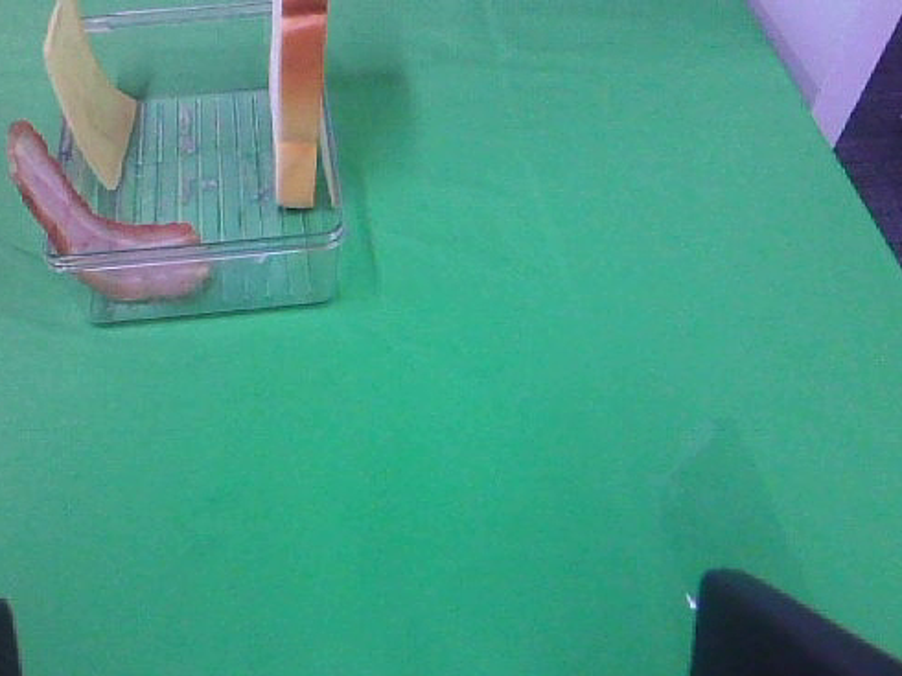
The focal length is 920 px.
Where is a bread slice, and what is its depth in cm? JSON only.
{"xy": [299, 78], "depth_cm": 41.9}
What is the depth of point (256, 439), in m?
0.399
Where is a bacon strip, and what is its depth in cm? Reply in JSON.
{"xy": [74, 229], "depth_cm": 41.8}
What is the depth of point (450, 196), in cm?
48.6
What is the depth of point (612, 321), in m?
0.432
